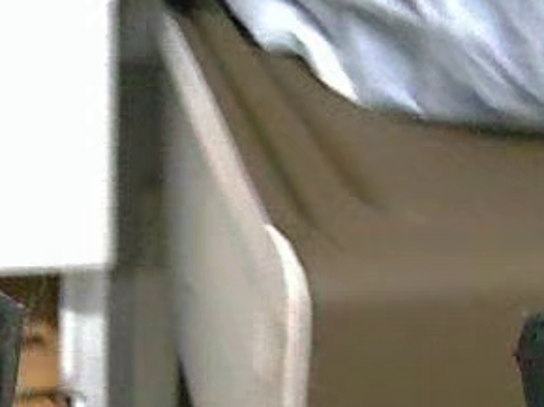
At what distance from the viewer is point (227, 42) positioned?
390 mm

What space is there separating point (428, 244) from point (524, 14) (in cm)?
11.5

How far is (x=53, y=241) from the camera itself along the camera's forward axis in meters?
0.386

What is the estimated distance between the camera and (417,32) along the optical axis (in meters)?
0.342

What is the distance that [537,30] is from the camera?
318mm

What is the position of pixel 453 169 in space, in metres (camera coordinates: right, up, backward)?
(0.071, 0.012, -0.316)

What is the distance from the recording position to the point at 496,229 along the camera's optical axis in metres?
0.277

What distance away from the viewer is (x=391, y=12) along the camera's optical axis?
34.8 cm

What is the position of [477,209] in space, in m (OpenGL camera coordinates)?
(0.075, -0.003, -0.289)

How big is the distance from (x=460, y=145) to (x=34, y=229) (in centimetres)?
20.7

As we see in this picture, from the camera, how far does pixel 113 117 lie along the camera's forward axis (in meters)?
0.361

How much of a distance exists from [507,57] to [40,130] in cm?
20.4

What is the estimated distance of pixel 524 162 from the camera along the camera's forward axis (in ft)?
1.084

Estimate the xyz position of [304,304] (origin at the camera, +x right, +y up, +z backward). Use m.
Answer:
(0.010, -0.032, -0.238)

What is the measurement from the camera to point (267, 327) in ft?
0.893

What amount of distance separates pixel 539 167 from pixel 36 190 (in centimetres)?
22.7
